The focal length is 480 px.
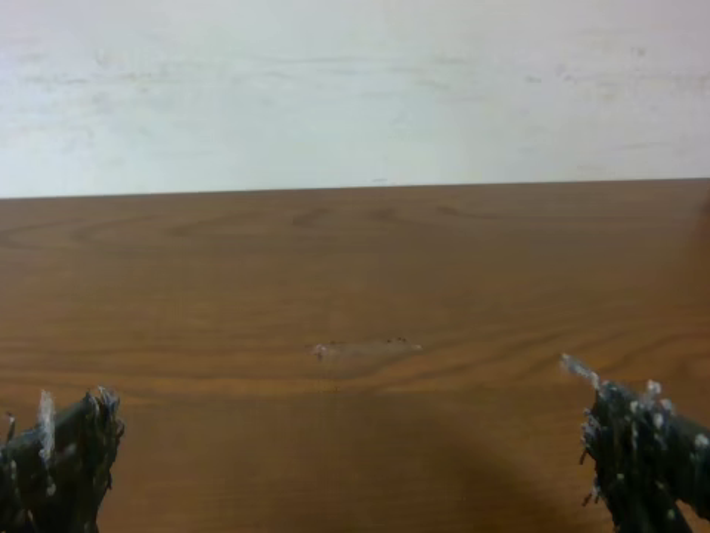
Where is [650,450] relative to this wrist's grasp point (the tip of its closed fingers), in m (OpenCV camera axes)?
(0.051, -0.005, -0.018)

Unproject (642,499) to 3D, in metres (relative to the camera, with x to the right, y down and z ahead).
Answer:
(0.049, 0.040, 0.083)

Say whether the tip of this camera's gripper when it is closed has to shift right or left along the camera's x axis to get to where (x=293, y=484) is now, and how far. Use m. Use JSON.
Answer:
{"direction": "left", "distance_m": 0.030}

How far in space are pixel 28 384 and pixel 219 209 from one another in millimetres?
290

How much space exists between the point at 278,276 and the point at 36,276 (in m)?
0.23

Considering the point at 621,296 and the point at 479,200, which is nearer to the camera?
the point at 621,296

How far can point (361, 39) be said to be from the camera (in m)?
0.53

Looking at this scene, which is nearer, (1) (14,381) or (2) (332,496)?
(2) (332,496)

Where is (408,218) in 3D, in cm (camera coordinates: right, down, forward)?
(6.1, -5.5, 55.5)

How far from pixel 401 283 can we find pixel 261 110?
0.28 meters

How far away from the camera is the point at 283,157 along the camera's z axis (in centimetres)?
59.5

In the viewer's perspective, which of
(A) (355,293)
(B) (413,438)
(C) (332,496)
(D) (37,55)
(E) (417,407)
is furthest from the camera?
(D) (37,55)

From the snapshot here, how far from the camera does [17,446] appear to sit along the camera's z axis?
0.07 meters

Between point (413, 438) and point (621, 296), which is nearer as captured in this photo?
point (413, 438)

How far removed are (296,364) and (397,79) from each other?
1.210 ft

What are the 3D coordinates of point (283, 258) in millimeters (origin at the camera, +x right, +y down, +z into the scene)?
(-71, -8, 472)

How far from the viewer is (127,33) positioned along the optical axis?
508 millimetres

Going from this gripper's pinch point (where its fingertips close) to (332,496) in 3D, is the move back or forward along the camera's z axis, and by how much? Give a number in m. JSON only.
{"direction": "forward", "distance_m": 0.167}

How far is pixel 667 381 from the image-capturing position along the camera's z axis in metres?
0.35

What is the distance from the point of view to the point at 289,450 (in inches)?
11.24

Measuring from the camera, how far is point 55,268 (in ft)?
1.45

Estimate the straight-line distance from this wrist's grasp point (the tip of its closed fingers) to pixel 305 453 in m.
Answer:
0.21

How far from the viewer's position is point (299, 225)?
533mm

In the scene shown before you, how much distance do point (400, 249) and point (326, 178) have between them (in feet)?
0.58

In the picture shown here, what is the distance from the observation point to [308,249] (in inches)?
19.21

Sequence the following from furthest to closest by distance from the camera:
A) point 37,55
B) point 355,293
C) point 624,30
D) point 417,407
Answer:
1. point 624,30
2. point 37,55
3. point 355,293
4. point 417,407

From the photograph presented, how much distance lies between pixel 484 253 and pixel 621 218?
20.6 cm
